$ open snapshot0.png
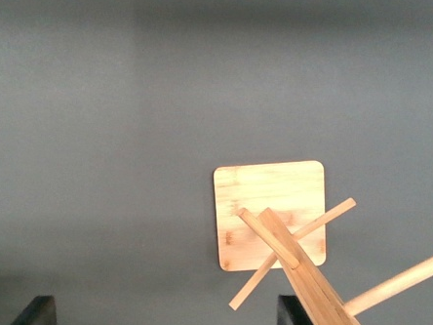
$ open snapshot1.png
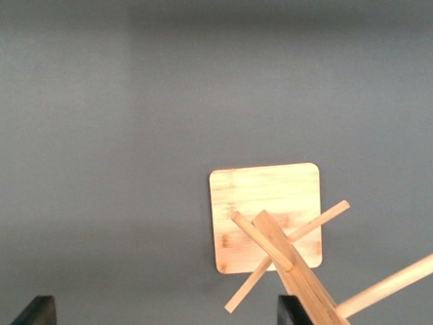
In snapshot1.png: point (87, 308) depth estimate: 58.3 cm
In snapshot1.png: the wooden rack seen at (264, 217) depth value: 53.9 cm
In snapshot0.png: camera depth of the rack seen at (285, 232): 45.6 cm
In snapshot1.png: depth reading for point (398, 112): 57.6 cm
